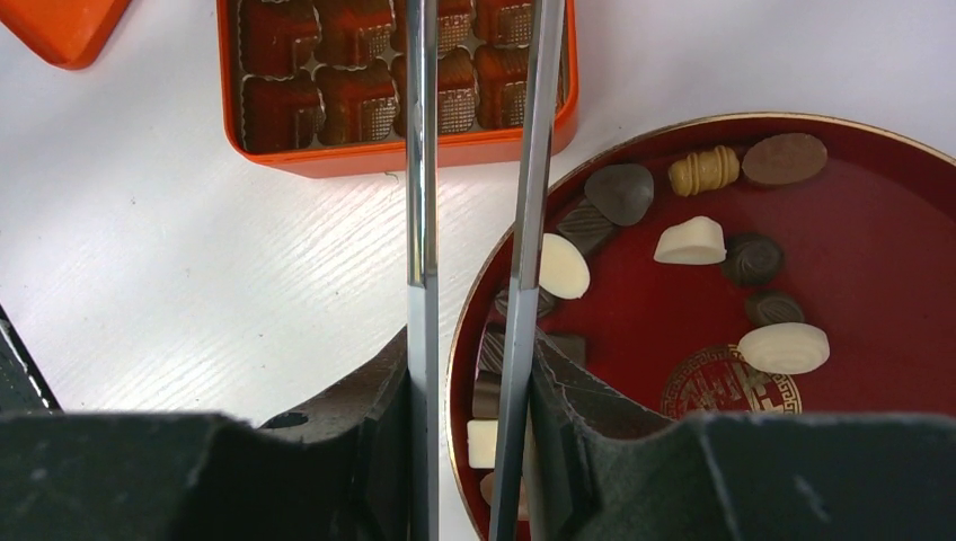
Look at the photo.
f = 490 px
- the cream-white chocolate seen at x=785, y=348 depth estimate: 23.5 centimetres
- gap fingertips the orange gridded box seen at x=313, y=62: 19.5 centimetres
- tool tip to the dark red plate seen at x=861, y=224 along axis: 9.1 centimetres
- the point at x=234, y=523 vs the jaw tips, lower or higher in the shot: lower
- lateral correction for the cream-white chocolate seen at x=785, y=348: right
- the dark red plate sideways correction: 19.7 centimetres right
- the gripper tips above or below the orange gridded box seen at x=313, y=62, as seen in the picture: below
